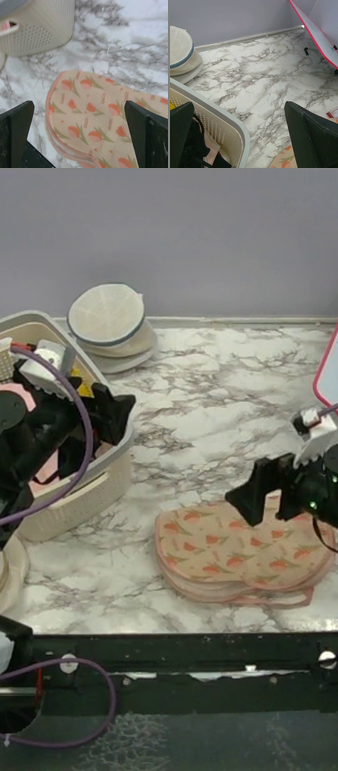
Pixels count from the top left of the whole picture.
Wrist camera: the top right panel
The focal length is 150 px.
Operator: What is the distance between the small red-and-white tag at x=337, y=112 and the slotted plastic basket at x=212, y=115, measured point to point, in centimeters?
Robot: That's roughly 45.3 cm.
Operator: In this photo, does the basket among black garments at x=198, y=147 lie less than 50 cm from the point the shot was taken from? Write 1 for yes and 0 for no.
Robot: 1
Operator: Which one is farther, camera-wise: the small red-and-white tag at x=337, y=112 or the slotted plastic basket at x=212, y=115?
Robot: The small red-and-white tag, I'd say.
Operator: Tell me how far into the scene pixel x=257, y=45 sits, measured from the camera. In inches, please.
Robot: 27.8 in from the camera.
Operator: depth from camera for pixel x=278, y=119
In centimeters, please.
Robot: I'd say 49.2 cm.
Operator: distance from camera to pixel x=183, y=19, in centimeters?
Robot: It's 51.3 cm away.
